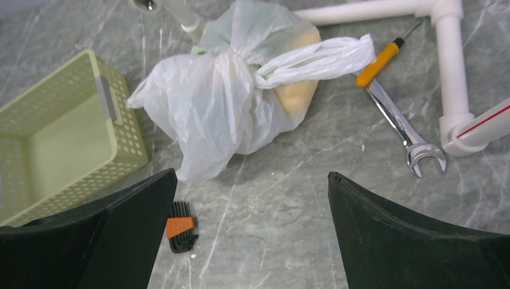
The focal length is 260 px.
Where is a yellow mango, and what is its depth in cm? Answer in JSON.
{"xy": [298, 93], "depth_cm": 33.6}
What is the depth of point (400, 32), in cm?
36.4
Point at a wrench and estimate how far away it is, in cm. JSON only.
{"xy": [399, 126], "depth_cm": 33.7}
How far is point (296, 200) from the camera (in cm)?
36.1
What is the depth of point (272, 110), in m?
0.324
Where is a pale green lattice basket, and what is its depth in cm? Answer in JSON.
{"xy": [122, 129], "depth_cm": 41.0}
